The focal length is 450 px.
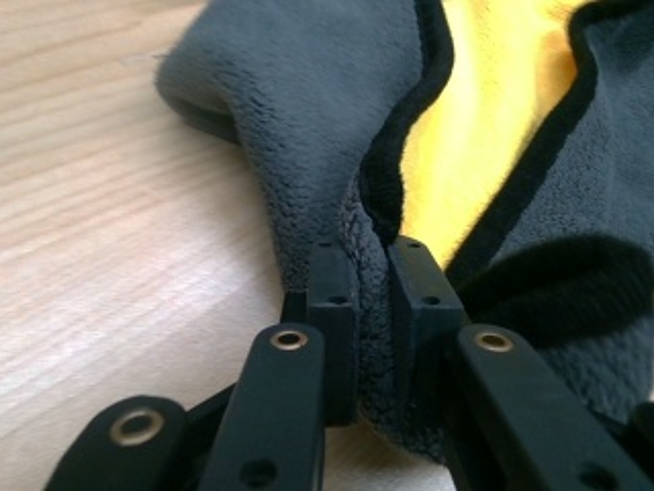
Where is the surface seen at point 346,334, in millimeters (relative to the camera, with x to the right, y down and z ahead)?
(3, 15, 76)

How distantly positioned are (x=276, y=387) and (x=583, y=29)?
0.237 m

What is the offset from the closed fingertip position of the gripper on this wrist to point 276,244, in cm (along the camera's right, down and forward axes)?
(-2.2, -0.8, 0.3)

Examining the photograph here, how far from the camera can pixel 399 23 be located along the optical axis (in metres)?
0.190

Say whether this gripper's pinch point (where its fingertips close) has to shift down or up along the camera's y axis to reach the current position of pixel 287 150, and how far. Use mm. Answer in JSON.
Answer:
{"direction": "up", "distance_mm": 33}

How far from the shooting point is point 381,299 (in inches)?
3.64

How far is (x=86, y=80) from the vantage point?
5.98 inches

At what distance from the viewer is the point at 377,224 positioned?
0.345 ft

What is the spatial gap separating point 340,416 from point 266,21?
13.9 centimetres

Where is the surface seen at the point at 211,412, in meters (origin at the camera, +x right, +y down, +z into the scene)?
(-0.017, 0.025, 0.066)

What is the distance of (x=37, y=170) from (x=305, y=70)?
3.54 inches

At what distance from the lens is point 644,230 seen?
0.162 m

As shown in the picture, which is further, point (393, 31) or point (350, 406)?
point (393, 31)

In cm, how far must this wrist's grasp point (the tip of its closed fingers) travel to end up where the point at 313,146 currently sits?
4.0

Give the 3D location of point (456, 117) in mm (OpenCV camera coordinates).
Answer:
(49, -48, 168)

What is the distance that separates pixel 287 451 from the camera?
49mm

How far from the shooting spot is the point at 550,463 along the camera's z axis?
0.156 ft

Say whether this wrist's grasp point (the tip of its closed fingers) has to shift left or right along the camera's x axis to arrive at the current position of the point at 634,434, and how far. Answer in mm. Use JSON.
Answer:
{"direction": "right", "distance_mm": 30}

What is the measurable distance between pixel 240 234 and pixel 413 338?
73mm

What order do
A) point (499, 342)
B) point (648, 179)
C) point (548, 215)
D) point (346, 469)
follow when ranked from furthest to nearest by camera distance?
point (648, 179) > point (548, 215) > point (346, 469) > point (499, 342)

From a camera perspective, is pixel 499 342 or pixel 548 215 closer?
pixel 499 342

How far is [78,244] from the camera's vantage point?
122 mm

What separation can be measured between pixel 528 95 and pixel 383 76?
6.5 centimetres

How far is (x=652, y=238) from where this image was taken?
16.0 cm

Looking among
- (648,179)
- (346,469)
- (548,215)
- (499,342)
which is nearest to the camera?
(499,342)
